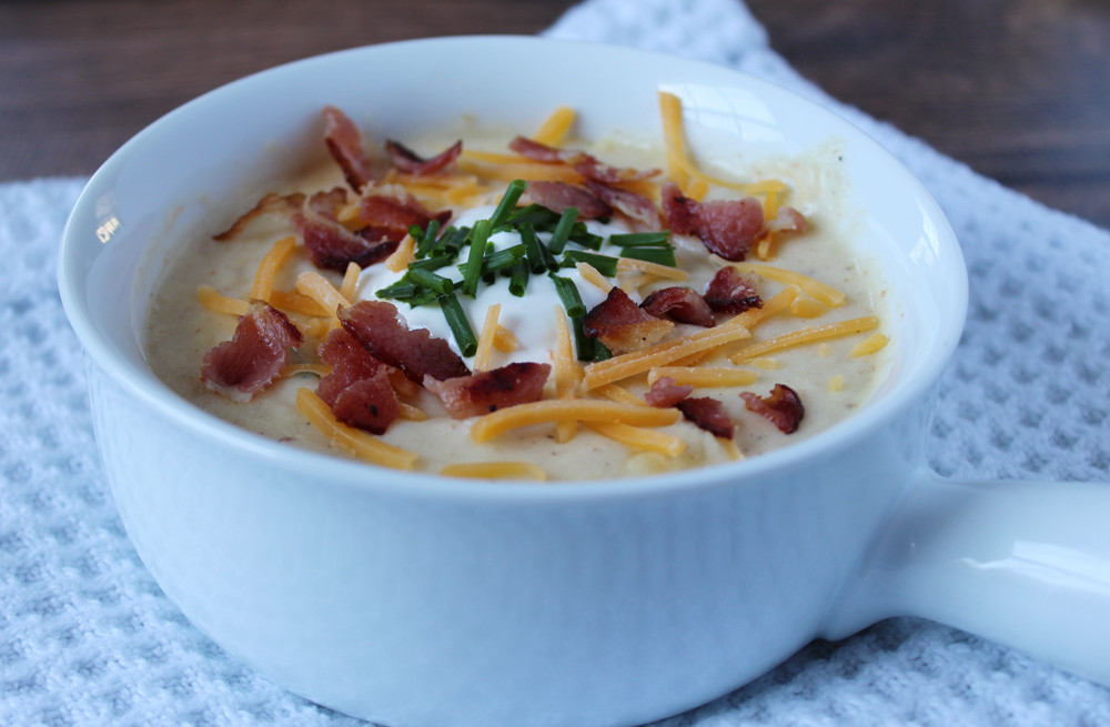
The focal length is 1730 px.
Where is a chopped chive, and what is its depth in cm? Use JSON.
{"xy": [475, 256], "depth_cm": 25.4}
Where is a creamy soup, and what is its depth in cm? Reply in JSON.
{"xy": [540, 316], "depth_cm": 25.0}
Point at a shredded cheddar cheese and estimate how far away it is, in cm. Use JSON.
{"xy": [568, 414], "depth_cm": 22.7}
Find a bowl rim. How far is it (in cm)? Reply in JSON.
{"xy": [504, 488], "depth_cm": 19.4}
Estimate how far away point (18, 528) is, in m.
0.26
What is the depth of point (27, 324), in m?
0.30
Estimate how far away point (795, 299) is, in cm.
25.7
